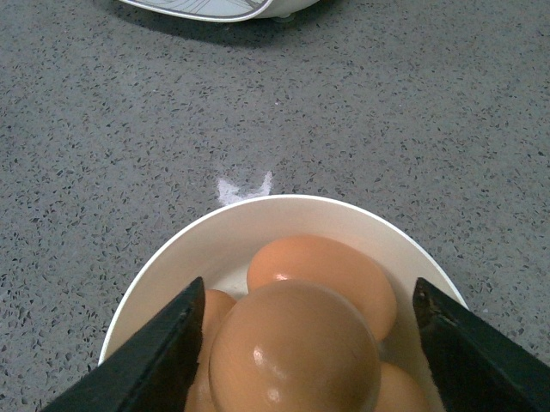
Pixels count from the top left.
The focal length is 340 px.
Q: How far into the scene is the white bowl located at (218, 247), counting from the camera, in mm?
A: 126
